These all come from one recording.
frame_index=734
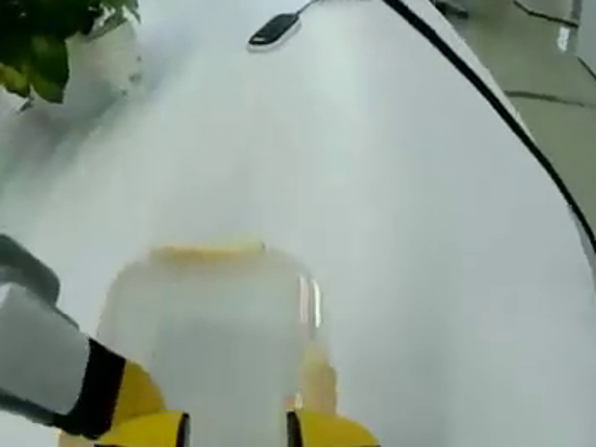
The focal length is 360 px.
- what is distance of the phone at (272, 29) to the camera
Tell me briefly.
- Depth: 48.5 cm.
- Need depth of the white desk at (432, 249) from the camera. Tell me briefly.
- Its depth is about 24.0 cm.
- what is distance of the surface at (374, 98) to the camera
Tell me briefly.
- It's 35.7 cm away.
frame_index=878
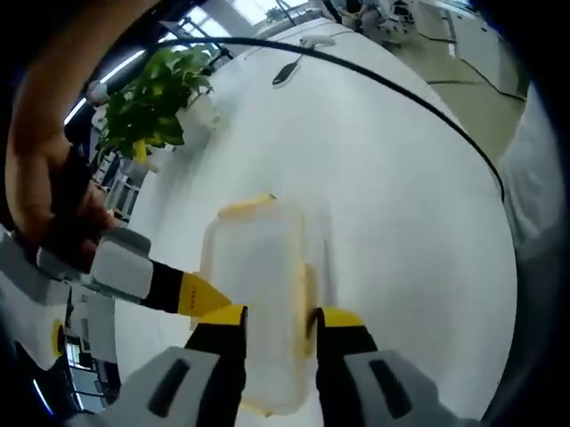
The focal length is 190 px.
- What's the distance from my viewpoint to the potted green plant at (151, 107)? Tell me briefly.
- The depth is 28.9 cm.
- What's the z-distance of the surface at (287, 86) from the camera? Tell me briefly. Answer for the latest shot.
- Roughly 36.2 cm from the viewpoint.
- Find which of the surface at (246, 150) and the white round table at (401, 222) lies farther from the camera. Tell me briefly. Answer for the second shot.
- I think the surface at (246, 150).
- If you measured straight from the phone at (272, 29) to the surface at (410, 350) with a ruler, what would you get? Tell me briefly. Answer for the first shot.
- 47.4 cm or so.
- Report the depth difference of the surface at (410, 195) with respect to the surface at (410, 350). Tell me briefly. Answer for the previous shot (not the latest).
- 7.2 cm, approximately.
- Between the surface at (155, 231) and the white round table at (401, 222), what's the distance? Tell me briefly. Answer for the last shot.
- Best guess: 55.3 cm.
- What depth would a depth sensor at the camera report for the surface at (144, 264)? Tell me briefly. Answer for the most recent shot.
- Its depth is about 6.8 cm.
